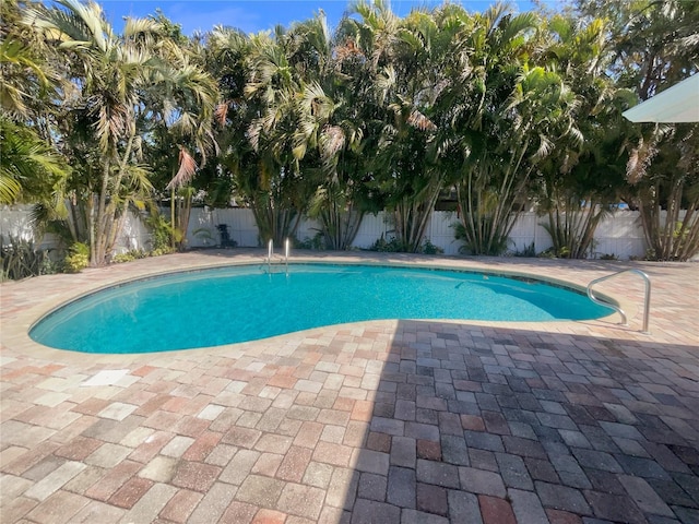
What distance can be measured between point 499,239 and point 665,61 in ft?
19.0

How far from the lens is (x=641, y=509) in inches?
67.8

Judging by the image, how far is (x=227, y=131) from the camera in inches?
391

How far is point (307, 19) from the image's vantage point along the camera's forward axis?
31.0 ft

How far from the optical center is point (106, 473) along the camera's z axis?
1.93 metres

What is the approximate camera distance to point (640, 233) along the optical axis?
10.2m

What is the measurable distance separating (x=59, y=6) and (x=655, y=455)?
1026cm

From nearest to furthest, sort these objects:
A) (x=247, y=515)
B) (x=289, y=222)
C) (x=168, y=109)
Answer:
(x=247, y=515)
(x=168, y=109)
(x=289, y=222)

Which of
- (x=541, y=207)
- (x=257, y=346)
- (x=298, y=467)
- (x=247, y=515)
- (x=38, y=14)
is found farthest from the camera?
(x=541, y=207)

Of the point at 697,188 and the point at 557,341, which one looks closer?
the point at 557,341

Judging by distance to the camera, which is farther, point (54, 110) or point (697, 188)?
point (697, 188)

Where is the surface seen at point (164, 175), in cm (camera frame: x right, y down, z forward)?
(-566, -266, 1009)

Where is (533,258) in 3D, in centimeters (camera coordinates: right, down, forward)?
(577, -12, 1034)

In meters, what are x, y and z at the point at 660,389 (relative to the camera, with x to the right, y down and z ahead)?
(2.67, 1.09, 2.84)

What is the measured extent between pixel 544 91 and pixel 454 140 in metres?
2.26

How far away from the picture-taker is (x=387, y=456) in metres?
2.06

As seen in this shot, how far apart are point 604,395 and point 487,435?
1263 millimetres

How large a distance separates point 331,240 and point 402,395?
30.9 ft

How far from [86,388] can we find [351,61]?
32.6 feet

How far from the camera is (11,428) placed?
2.30 m

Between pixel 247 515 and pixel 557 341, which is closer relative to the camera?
pixel 247 515

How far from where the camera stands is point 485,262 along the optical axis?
929 cm

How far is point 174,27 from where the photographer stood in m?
10.4
